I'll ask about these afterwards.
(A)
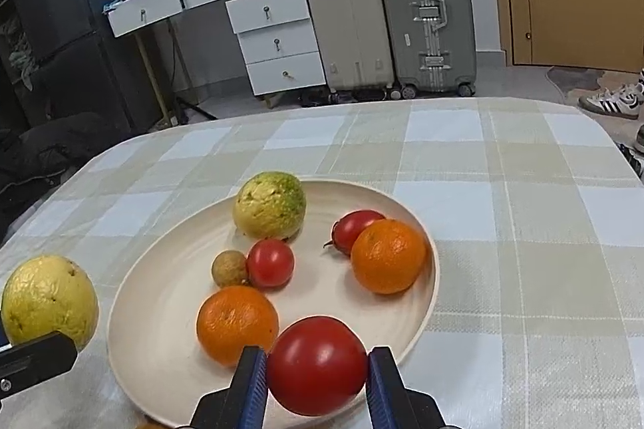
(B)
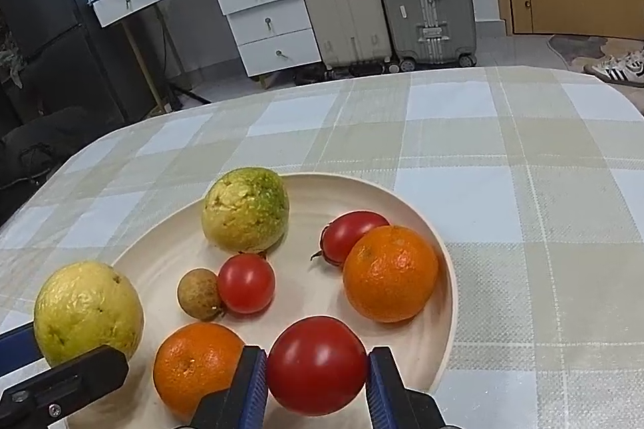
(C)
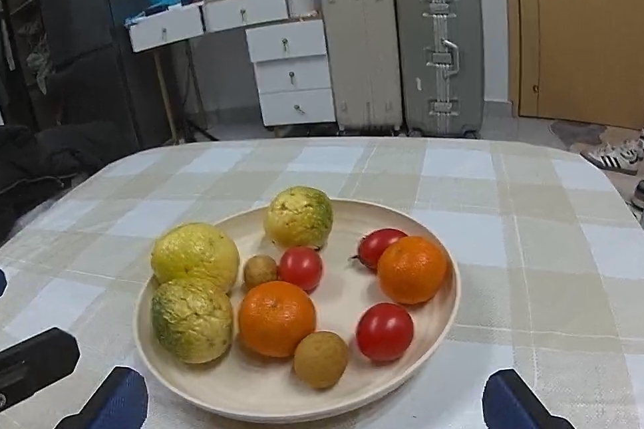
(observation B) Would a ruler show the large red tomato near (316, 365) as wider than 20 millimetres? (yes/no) yes
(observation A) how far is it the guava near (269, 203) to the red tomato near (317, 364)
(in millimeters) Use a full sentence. The 3D distance between the guava near (269, 203) and the red tomato near (317, 364) comes to 163 millimetres.
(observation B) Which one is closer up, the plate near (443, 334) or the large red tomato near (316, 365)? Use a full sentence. The nearer to the camera, of the plate near (443, 334) and the large red tomato near (316, 365), is the large red tomato.
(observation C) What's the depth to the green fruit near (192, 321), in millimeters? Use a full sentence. The image puts the green fruit near (192, 321) at a depth of 200 millimetres.
